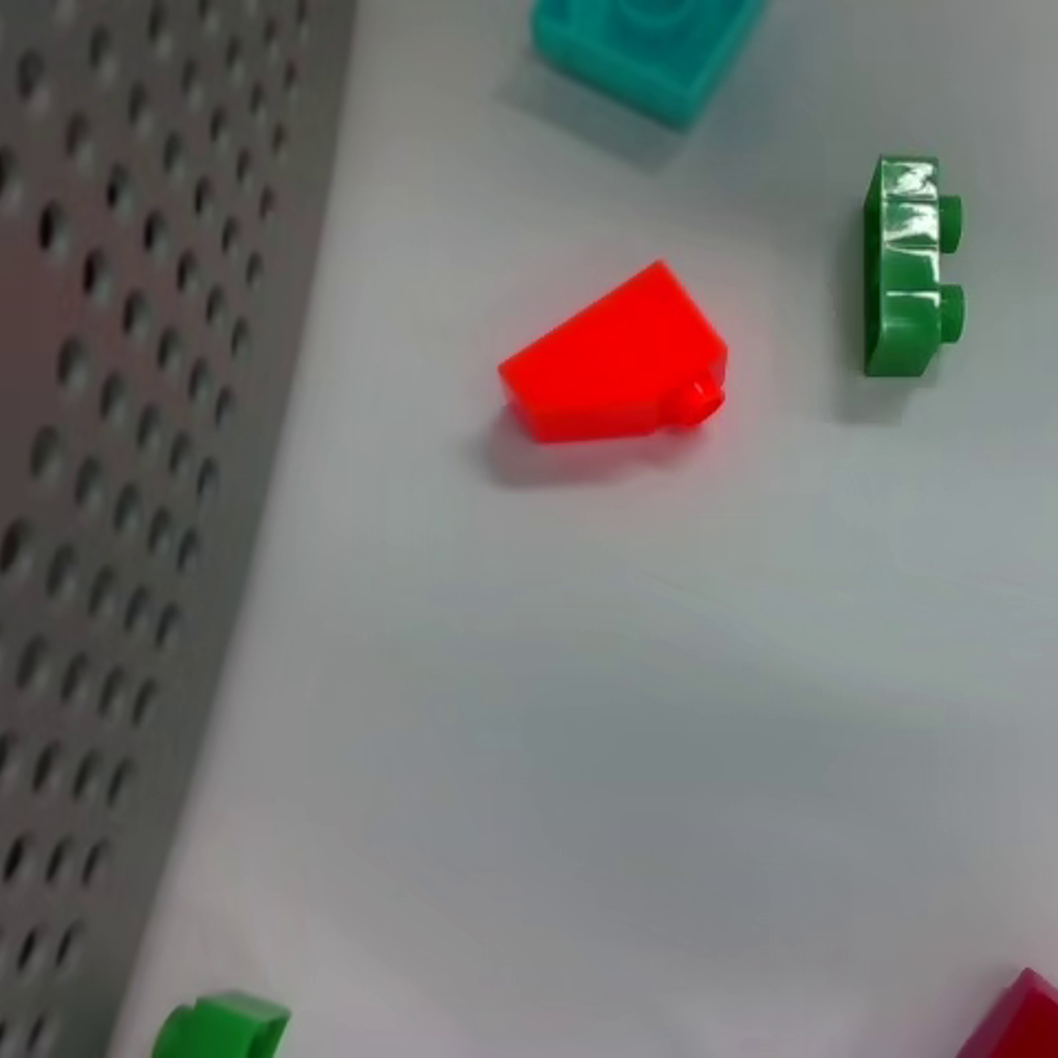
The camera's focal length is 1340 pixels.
[request] Judging by the image, how wide do you think the small red block seen at [635, 364] is?
[reply] roughly 22 mm
[request] What is the longest dimension of the small red block seen at [635, 364]?
[reply] roughly 33 mm
[request] How far are the green block seen at [915, 309] and the small red block seen at [635, 364] from each other?
[reply] roughly 44 mm
